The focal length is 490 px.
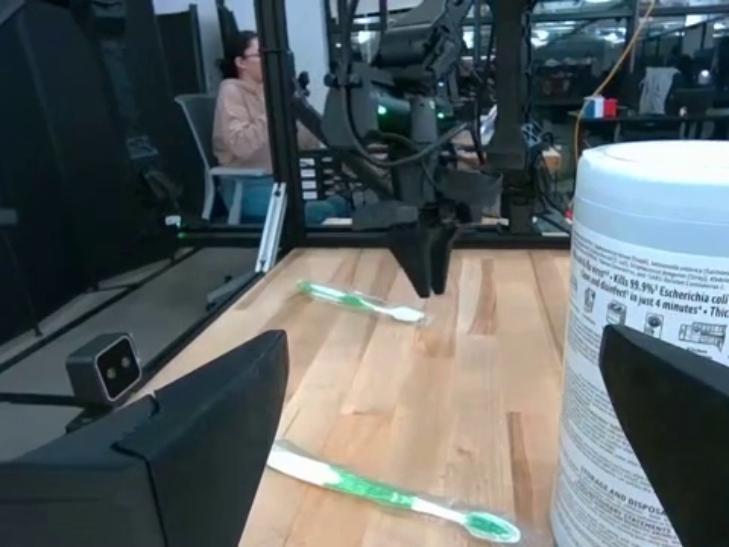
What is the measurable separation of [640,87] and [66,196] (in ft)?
12.673

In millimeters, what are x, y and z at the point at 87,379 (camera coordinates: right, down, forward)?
(-217, 83, 408)

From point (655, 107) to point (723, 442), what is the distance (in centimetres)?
414.6

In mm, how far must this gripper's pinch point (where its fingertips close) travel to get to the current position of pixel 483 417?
295

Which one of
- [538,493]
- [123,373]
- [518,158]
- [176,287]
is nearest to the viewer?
[538,493]

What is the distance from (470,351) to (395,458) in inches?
6.26

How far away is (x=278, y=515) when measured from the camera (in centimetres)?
30.7

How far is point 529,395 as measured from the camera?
398mm

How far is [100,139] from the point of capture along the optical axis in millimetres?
3091

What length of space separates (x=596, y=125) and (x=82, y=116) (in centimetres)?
333.9

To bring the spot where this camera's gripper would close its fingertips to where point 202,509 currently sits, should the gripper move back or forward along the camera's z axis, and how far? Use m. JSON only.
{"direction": "back", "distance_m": 0.032}

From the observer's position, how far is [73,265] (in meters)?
2.979

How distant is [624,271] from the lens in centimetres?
15.3

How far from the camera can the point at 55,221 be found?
283.5 centimetres

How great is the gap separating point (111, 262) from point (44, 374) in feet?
3.640

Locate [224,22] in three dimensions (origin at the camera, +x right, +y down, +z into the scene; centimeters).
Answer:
(-99.5, -179.8, 361.9)

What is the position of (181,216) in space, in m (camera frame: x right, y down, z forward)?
(-0.318, -0.100, 0.896)

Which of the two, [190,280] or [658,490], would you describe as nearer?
[658,490]

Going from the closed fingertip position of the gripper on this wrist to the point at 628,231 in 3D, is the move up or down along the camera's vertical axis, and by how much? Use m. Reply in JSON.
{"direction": "up", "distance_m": 0.032}

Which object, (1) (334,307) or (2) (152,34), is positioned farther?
(2) (152,34)

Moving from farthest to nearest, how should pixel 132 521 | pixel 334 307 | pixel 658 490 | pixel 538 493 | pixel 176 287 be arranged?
pixel 176 287
pixel 334 307
pixel 538 493
pixel 658 490
pixel 132 521

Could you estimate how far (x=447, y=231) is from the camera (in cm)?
52.6

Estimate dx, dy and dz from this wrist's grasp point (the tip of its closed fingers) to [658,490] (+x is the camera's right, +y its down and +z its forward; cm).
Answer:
(3.6, 2.3, -1.8)

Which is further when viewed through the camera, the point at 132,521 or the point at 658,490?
the point at 658,490

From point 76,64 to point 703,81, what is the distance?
4115mm

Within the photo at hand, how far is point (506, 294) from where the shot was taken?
0.593 meters

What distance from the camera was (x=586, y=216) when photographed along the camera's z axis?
0.164m
